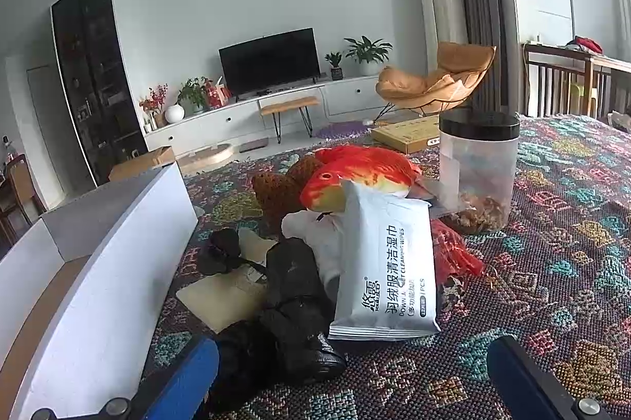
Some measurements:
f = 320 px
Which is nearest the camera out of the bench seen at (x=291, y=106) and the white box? white box
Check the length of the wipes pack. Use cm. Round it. 11
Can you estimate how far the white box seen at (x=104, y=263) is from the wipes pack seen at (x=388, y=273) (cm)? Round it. 23
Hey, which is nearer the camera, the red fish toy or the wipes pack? wipes pack
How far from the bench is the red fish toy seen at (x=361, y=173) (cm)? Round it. 241
